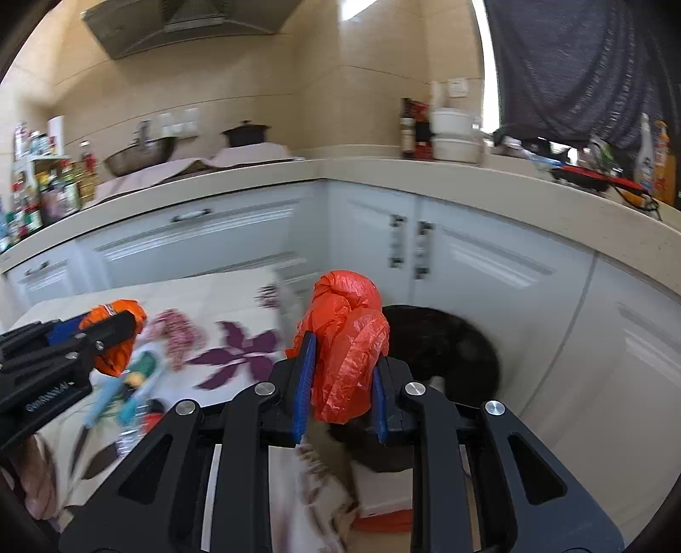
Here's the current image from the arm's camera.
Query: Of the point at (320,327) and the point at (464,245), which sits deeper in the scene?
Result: the point at (464,245)
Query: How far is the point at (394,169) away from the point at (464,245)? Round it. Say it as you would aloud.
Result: twenty centimetres
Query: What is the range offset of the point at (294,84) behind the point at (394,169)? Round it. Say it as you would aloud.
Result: fifty-eight centimetres
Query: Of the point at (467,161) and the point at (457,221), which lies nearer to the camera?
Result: the point at (457,221)
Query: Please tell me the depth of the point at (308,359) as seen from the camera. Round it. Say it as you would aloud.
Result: ten centimetres
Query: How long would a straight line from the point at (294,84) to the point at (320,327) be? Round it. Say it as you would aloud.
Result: one hundred thirty-eight centimetres
